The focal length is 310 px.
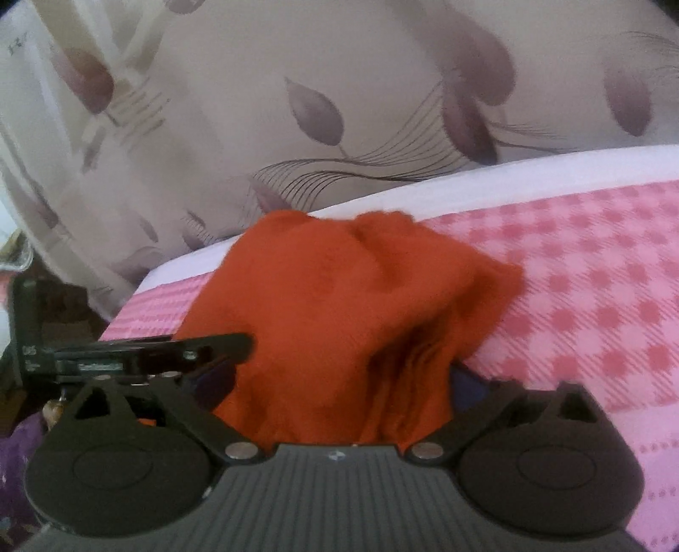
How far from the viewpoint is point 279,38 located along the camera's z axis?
0.244 m

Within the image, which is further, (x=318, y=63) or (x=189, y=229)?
(x=189, y=229)

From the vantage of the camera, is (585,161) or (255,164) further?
(255,164)

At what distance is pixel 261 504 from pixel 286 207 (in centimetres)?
40.8

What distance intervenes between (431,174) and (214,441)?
0.317m

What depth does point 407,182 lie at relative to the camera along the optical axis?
1.064 ft

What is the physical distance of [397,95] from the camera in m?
0.259

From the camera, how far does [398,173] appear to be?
0.322 m

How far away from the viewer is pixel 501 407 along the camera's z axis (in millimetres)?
69

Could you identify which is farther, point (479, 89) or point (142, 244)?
point (142, 244)

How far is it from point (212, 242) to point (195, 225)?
46 millimetres

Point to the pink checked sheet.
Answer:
[594,297]

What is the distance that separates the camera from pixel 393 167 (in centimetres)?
32.1

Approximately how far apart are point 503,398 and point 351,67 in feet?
0.983

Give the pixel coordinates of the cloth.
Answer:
(340,322)

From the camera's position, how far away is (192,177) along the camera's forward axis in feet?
1.412

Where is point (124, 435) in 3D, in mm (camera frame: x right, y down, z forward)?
(-44, 32, 49)

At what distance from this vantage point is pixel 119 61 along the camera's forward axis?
273 mm

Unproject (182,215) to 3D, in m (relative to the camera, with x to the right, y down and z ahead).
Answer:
(-0.271, -0.122, 0.510)
